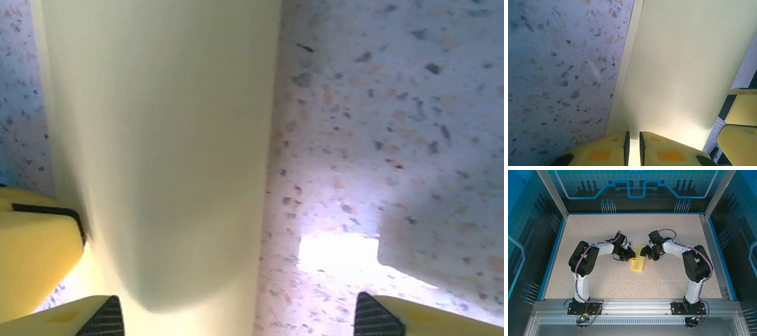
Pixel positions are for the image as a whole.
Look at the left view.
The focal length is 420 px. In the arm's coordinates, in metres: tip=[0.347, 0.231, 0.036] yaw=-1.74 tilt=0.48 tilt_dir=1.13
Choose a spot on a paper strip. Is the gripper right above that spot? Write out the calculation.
Paper strip: pixel (167, 112)
Where the gripper would land: (283, 254)
Offset right in the image ~ -0.018 m
Offset up in the image ~ 0.044 m
Image right, in the arm's axes = (cos(yaw), sin(yaw)) = (cos(-1.74), sin(-1.74)) = (-0.168, -0.986)
Image up, in the arm's axes = (-sin(yaw), cos(yaw)) = (0.986, -0.168)
Move = offset right * image right + offset up * image up = -0.018 * (-0.168, -0.986) + 0.044 * (0.986, -0.168) = (0.046, 0.010) m
Goal = tip + move = (0.347, 0.231) + (0.046, 0.010) = (0.393, 0.241) m
Length of the move = sqrt(0.046**2 + 0.010**2) = 0.047 m
Lined up (within 0.02 m)? 0.047 >= 0.02, so no
